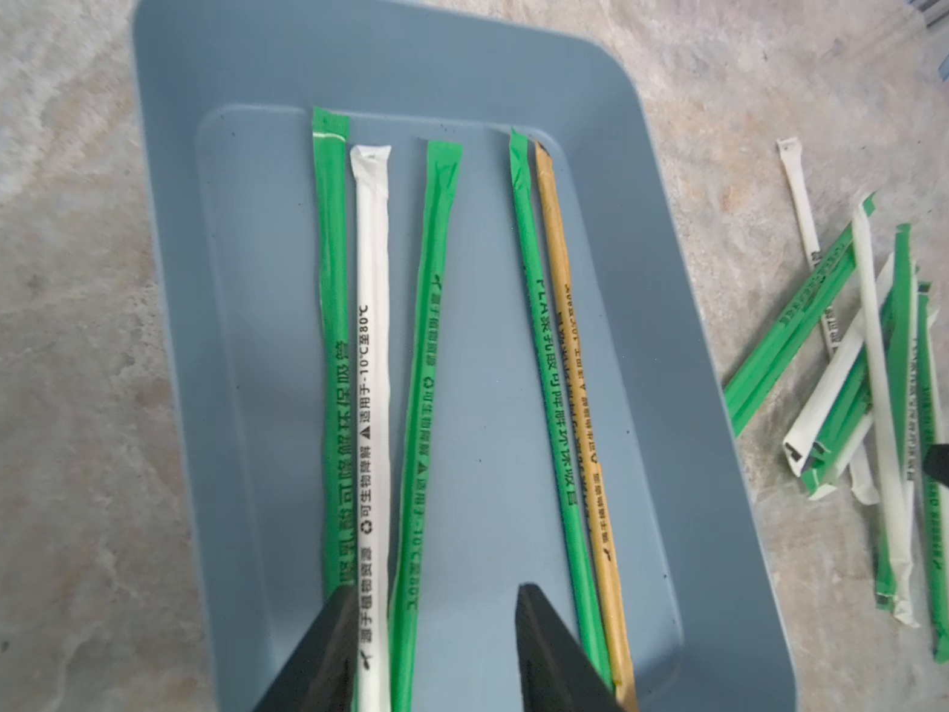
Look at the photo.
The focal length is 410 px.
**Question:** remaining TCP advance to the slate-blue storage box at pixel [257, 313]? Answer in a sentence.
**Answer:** Depth-wise, along the approach, the slate-blue storage box at pixel [257, 313] lies in front of the fingers by 7.0 cm.

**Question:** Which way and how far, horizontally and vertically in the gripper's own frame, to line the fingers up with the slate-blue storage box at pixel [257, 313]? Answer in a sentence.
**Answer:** The alignment correction needed for the slate-blue storage box at pixel [257, 313] in the gripper frame is 6.3 cm to the left and 4.0 cm up.

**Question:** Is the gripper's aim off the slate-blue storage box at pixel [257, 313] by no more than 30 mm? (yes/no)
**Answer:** no

